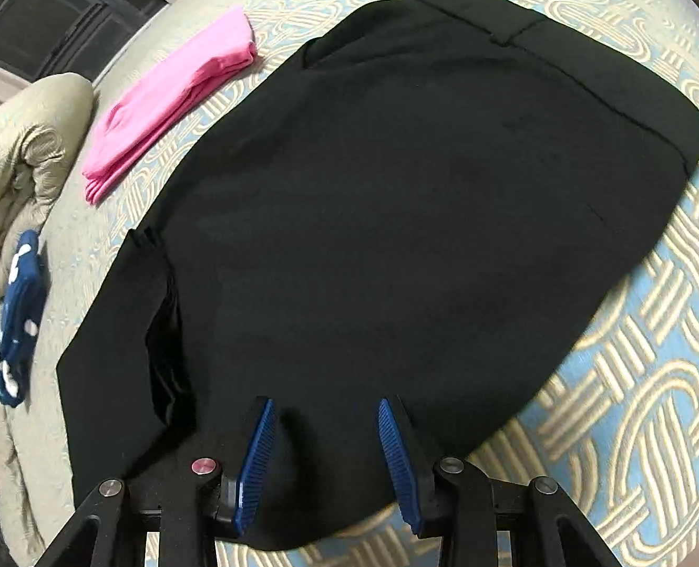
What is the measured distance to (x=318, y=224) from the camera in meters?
0.150

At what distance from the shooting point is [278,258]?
0.157 metres

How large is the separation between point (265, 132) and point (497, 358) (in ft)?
0.562

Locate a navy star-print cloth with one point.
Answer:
(19, 321)

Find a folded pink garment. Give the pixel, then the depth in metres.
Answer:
[168, 95], 0.258 metres

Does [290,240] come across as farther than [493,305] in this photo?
Yes

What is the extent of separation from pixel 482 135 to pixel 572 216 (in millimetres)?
52

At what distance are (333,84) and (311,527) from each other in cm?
22.4

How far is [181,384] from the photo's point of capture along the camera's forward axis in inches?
6.41

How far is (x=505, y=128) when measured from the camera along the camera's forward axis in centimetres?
12.3

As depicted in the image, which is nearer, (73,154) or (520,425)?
(520,425)

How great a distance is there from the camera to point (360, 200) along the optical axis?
144 mm

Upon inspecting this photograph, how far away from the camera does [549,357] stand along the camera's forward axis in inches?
3.80

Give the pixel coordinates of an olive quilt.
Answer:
(11, 174)

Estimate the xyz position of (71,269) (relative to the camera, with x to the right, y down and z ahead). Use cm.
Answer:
(-38.2, -3.3, 33.1)

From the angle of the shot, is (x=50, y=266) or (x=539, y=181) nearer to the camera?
(x=539, y=181)

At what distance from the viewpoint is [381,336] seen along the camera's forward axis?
0.126 metres

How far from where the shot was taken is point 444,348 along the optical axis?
0.376 feet

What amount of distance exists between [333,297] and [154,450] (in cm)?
14.3

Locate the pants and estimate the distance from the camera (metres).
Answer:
(405, 205), 0.135 metres

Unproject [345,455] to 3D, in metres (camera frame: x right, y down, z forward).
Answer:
(-0.001, 0.067, 0.116)
